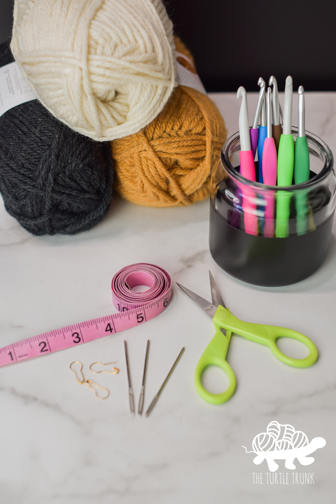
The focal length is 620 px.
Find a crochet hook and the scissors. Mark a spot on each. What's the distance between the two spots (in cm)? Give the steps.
Crochet hook: at (301, 167), depth ≈ 50.1 cm
Scissors: at (245, 331), depth ≈ 49.4 cm
Offset across the image ≈ 14.0 cm
Depth offset = 50.1 - 49.4 = 0.7 cm
Total distance = √(offset across the image² + depth offset²) = √(14.0² + 0.7²) = 14.0 cm
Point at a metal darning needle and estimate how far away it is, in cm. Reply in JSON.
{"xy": [144, 379], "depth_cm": 47.9}
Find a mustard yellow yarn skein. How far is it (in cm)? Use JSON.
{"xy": [171, 152], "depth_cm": 55.6}
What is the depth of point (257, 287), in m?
0.544
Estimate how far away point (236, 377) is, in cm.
48.0
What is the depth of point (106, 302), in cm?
54.0
